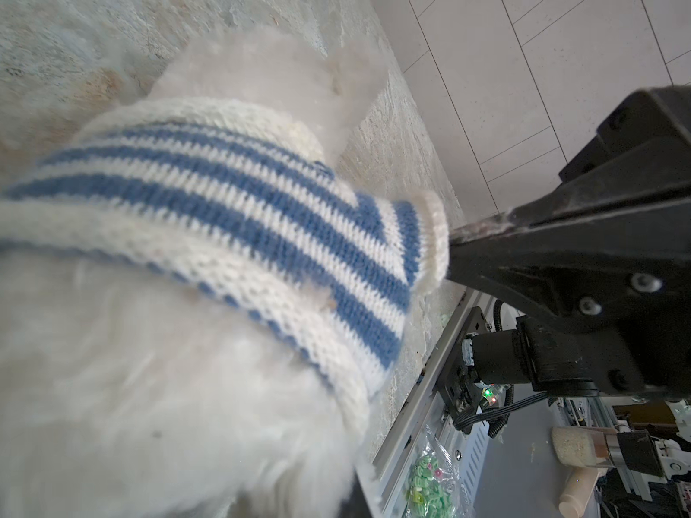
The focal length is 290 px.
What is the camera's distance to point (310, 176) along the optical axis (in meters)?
0.08

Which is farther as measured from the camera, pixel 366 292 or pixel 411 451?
pixel 411 451

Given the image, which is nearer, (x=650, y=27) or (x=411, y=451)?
(x=411, y=451)

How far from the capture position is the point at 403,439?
275 mm

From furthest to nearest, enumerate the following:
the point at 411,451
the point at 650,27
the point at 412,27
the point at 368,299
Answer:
1. the point at 412,27
2. the point at 650,27
3. the point at 411,451
4. the point at 368,299

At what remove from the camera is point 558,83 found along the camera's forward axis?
0.55 metres

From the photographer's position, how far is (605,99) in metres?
0.53

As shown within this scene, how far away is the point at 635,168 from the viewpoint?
0.354ft

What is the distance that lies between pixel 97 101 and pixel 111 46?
0.145 ft

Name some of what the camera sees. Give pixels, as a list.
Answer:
- bear (115, 382)

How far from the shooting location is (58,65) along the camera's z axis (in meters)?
0.15

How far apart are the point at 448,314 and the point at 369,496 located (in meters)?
0.40

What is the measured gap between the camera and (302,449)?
5.8cm

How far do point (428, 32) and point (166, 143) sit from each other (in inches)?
27.56

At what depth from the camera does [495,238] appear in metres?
0.11

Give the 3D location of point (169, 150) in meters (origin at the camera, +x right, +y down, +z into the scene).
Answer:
(-0.040, -0.023, 0.064)

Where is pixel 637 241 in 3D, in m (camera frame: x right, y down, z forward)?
(0.087, -0.004, 0.098)

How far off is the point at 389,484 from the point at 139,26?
387mm
